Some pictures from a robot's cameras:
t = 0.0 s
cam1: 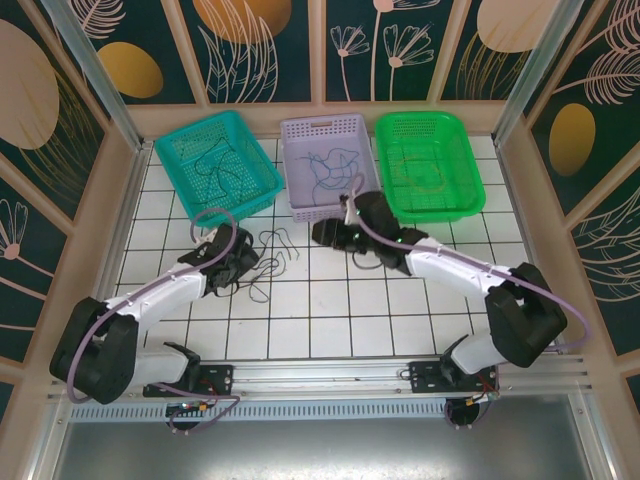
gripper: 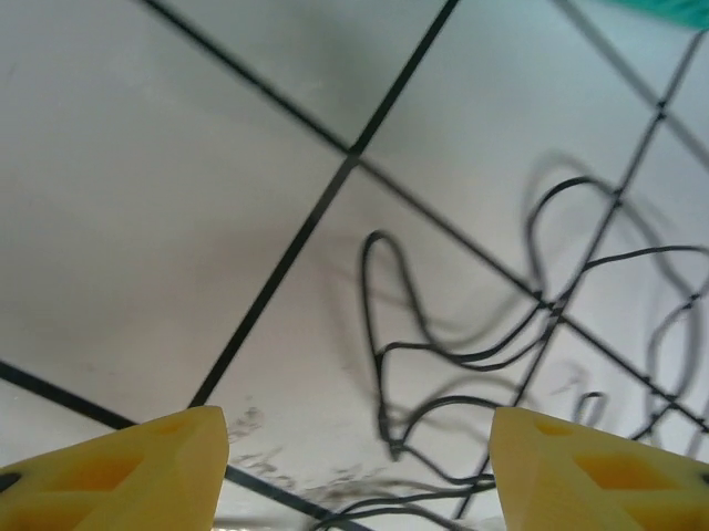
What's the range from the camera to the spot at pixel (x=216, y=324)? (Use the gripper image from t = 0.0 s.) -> 0.125 meters
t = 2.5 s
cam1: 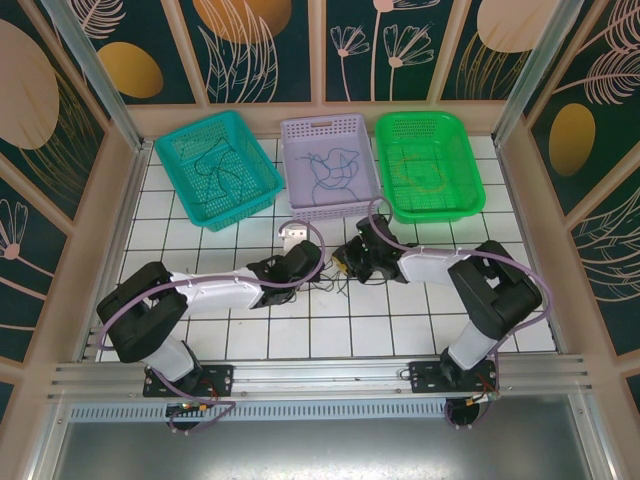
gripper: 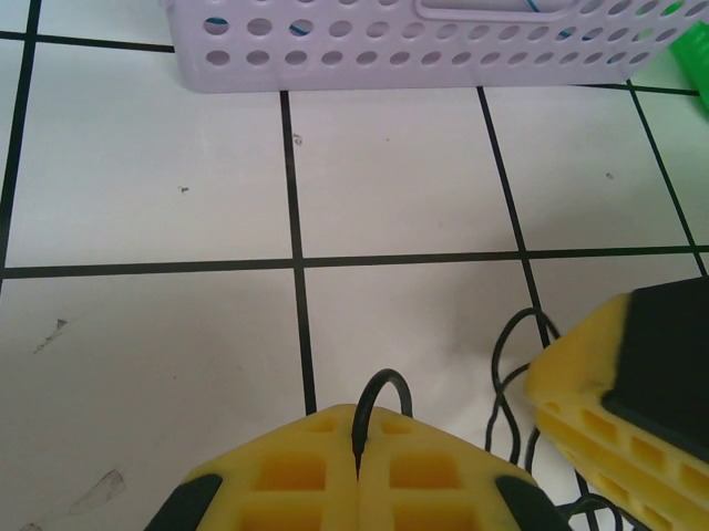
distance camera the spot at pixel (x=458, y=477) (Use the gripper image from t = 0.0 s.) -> 0.153 meters
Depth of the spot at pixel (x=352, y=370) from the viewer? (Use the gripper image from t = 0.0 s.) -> 0.139 meters
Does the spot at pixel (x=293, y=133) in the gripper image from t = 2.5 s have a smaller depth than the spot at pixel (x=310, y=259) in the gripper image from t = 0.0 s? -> no
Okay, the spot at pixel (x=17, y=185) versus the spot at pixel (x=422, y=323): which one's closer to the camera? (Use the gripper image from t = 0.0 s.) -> the spot at pixel (x=17, y=185)
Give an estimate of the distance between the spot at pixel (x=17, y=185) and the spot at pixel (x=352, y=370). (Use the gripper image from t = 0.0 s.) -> 0.104 meters
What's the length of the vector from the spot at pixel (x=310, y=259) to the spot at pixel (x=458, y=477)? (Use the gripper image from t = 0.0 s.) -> 0.093 meters
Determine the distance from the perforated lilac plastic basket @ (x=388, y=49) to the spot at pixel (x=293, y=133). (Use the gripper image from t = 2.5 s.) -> 0.052 meters
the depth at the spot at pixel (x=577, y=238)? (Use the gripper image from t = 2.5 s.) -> 0.203 meters
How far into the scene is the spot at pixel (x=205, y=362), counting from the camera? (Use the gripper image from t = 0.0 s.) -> 0.124 meters
